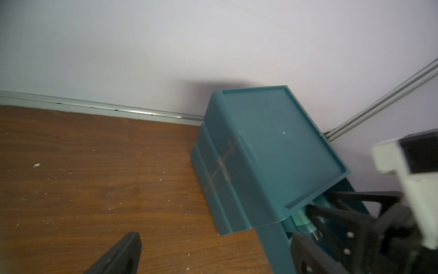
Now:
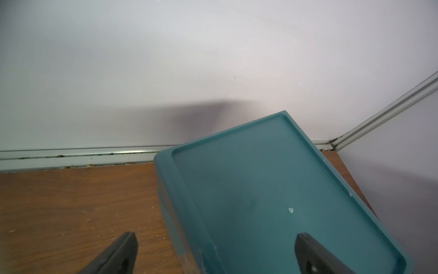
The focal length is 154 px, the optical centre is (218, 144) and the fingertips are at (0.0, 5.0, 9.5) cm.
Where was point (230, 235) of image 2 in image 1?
[250, 133]
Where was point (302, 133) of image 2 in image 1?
[296, 99]
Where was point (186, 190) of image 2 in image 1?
[230, 109]
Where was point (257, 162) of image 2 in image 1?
[266, 108]
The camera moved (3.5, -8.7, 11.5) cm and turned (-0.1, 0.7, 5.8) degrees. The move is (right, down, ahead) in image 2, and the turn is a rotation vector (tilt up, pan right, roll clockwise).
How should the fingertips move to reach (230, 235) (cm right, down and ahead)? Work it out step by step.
Same point in image 1: (250, 133)
Lens distortion: small
Without the rotation = (250, 133) rotated by (0.1, -0.7, -5.8) degrees = (247, 130)
Parallax in y = 130 - 235 = -105 px
Pixels from centre = 130 - 144 = -14 px
Depth = (focal length · move down - pixels from centre · move ahead) / parallax = (154 · (-8.7) - (-14) · 11.5) / (-105) = (-1339.8 - (-161)) / (-105) = -1178.8 / (-105) = 11.2 cm
Right of the camera ≈ 0.8 cm
Down from the camera ≈ 6.2 cm
Offset = (right, down, depth) - fingertips = (0.8, 6.2, 11.2) - (0.0, 5.0, 9.5) = (0.8, 1.2, 1.7) cm
Between the fingers? maybe
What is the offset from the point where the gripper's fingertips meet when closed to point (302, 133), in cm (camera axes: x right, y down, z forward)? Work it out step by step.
Same point in image 1: (296, 99)
Lens distortion: small, but non-square pixels can throw off triangulation
Depth by eye ≈ 19.9 cm
Right of the camera = (x - centre x) · depth / focal length = (302 - 218) · 19.9 / 154 = 10.9 cm
Down from the camera = (y - centre y) · depth / focal length = (133 - 144) · 19.9 / 154 = -1.4 cm
Offset = (right, down, depth) - fingertips = (10.9, -1.4, 19.9) - (0.0, 5.0, 9.5) = (10.9, -6.4, 10.4) cm
Between the fingers? no
